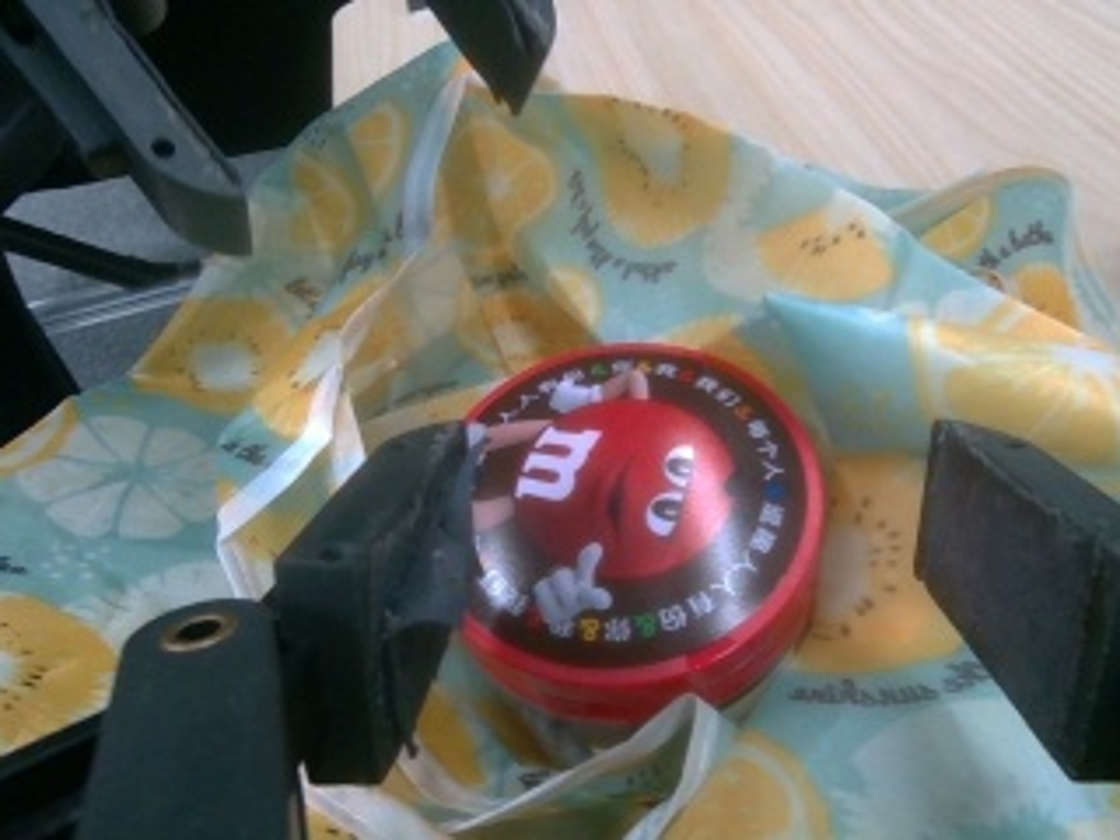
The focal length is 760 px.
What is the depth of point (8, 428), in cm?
39.1
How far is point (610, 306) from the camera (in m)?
0.176
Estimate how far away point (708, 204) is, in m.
0.174
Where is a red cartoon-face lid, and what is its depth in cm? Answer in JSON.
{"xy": [628, 463], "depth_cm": 11.9}
